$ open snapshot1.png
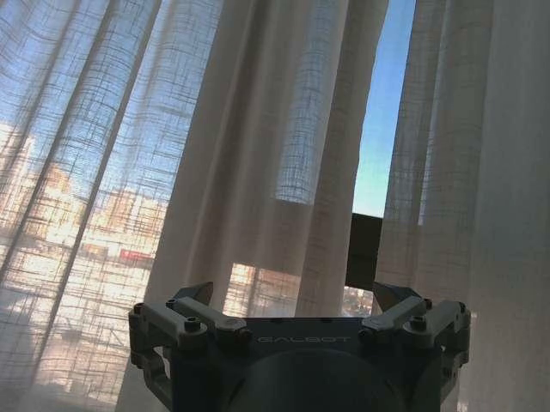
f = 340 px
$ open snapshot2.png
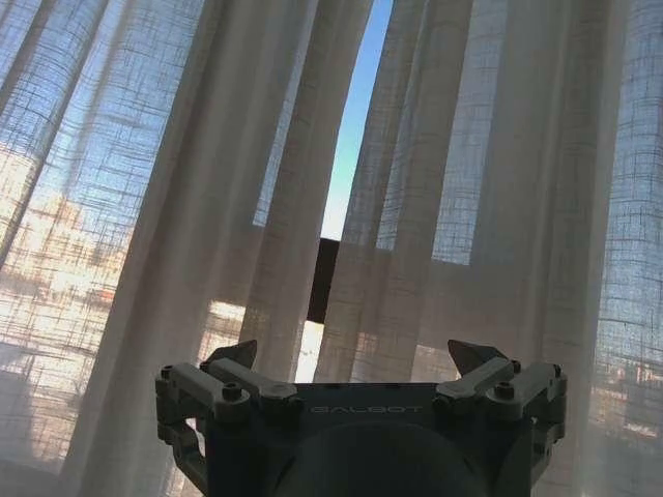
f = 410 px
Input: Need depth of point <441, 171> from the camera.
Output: 2.50 metres.
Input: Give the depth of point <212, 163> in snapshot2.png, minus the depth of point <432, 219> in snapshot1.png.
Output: 0.56 metres.
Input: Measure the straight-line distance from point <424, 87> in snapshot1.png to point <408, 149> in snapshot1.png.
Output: 0.54 metres.
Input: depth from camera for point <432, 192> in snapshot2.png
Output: 2.49 metres.
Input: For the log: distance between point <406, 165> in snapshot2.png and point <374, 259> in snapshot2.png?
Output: 0.64 metres.
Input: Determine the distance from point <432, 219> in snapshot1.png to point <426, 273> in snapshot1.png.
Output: 0.38 metres.
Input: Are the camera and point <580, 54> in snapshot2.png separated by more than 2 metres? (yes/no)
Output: Yes.
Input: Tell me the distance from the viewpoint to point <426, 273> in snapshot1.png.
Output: 2.32 metres.
